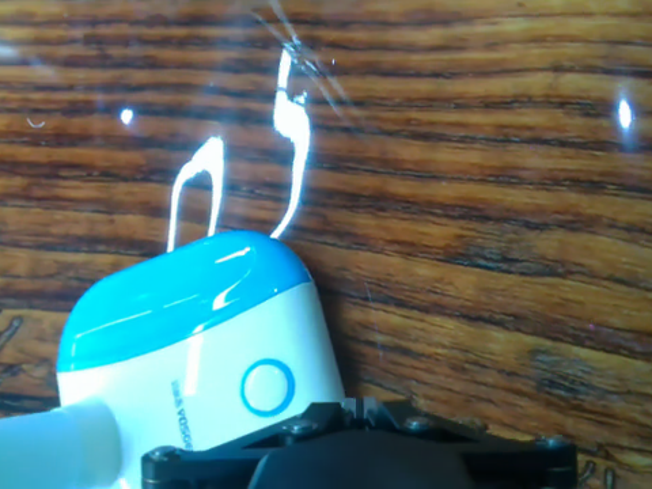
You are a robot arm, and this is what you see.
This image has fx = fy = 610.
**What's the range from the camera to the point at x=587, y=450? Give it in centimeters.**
26.2 centimeters

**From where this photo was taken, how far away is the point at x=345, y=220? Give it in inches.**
12.9 inches

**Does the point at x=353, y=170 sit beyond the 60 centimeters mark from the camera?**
No

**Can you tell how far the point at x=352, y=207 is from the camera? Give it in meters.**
0.326 meters

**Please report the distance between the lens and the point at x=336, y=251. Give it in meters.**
0.327 meters

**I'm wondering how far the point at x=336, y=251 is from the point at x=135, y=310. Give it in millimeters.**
109 millimeters

